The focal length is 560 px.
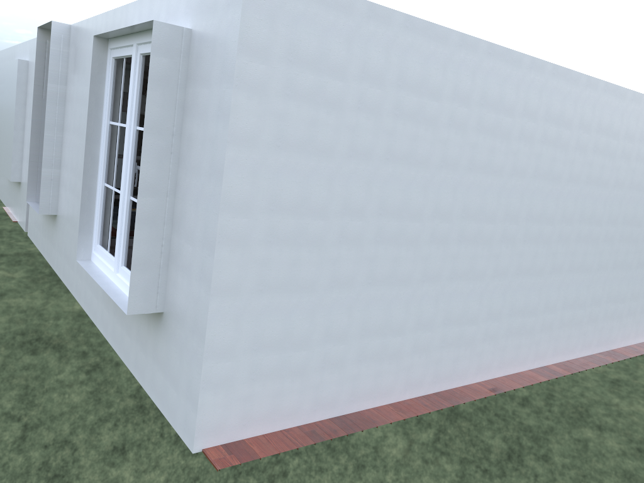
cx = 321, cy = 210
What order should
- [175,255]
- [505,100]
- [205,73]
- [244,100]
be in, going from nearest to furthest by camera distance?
[244,100] < [205,73] < [175,255] < [505,100]

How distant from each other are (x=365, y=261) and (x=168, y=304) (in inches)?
57.1

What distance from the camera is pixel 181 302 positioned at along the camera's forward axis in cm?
375

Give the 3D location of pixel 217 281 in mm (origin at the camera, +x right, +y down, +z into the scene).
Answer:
(-642, 436, 3413)

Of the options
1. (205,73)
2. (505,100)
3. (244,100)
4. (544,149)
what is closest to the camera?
(244,100)

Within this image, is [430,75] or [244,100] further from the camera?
[430,75]

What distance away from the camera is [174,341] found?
12.6ft

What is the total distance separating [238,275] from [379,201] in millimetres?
1207

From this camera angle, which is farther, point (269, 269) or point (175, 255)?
point (175, 255)

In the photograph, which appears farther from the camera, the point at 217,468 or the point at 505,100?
the point at 505,100

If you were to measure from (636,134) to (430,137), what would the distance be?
3.24 m

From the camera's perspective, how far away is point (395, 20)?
3.86 metres

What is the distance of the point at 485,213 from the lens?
4.84 meters

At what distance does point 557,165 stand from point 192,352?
3.81m

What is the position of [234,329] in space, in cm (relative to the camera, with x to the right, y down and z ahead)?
(-56, 76, 355)

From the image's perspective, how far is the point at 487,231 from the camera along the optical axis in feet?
16.1

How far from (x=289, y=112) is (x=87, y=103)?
11.1 ft

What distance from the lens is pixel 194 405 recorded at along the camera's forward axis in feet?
11.6

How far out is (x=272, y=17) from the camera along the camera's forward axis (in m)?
3.31

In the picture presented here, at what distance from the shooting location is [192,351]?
358 centimetres

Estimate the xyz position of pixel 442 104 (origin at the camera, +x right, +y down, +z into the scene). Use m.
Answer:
(0.93, -0.81, 4.28)

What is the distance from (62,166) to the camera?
6.79 m

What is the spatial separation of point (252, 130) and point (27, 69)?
7354 mm
